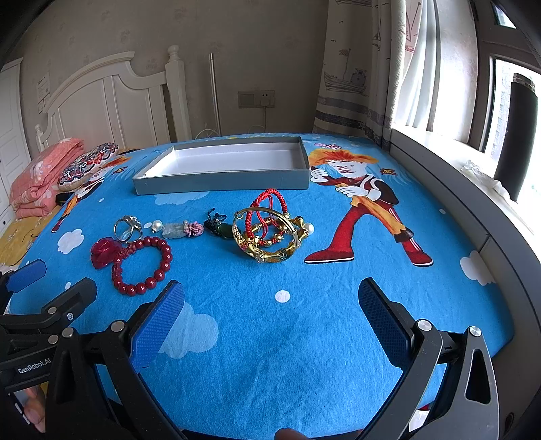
Give the depth of point <168, 220> relative to the camera. [inches] Leave out the unit.
Answer:
10.0
Give the depth of point <419, 108> relative to the camera. [inches] Leave out the unit.
Answer:
16.7
Give the depth of point <385, 220> relative to the camera. [inches] Leave out the unit.
Answer:
9.5
Give the depth of point <426, 292> relative to the camera. [inches] Leave out the unit.
Answer:
6.1
